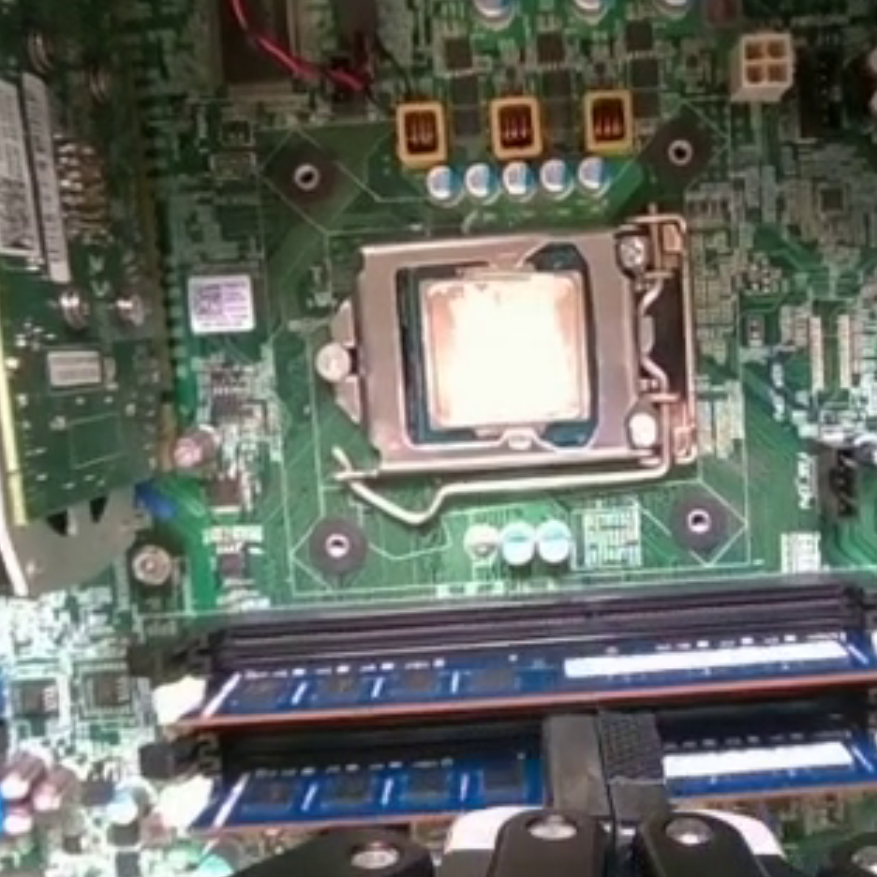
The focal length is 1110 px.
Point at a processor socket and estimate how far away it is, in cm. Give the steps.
Pixel: (512, 352)
Endpoints: (333, 390), (693, 352)
Apparent size = √((693 - 333)² + (390 - 352)²) = 362 px
Actual size ≈ 7.4 cm
Depth = focal length · actual size / apparent size = 1110 · 7.4 / 362 = 22.7 cm
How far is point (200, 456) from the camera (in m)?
0.220
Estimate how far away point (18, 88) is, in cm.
16.7
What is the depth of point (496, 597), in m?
0.232
